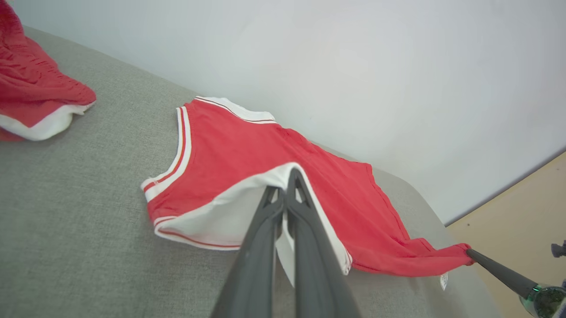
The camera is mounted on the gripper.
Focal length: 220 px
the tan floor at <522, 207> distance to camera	41.3 in
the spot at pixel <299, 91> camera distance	22.1 in
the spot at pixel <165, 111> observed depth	11.0 in
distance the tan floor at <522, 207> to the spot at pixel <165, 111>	63.7 in
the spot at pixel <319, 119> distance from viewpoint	24.7 in
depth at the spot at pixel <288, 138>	15.2 in
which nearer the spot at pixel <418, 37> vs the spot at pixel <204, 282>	the spot at pixel <204, 282>
